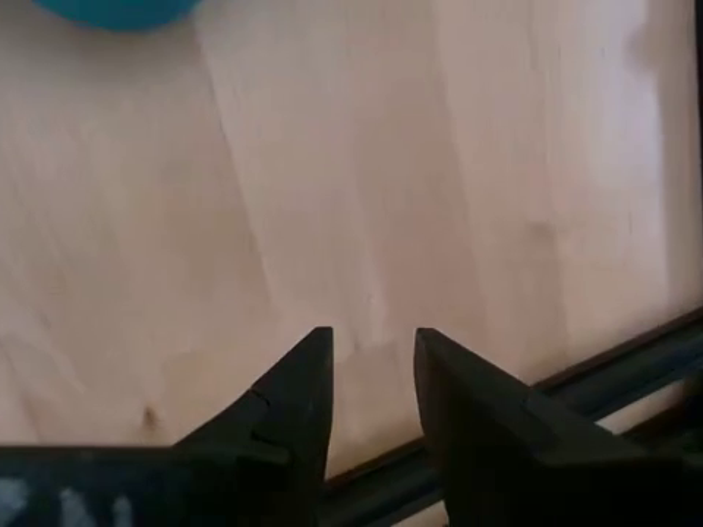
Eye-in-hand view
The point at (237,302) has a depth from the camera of 18.4 cm.
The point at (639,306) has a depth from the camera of 26.9 cm.
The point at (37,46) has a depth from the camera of 14.5 cm.
